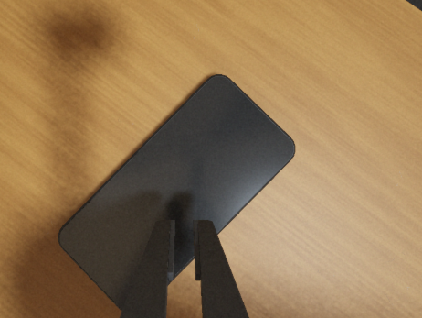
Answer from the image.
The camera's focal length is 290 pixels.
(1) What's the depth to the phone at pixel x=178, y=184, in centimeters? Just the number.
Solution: 19.4
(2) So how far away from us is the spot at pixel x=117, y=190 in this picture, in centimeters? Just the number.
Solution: 19.2
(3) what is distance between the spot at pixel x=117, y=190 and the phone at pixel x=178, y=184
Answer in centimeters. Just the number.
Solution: 4.1
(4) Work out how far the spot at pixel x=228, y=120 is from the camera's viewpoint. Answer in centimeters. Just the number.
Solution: 19.4
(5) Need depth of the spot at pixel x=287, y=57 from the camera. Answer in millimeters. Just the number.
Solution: 203
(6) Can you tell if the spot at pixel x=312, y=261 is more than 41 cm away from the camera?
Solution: no
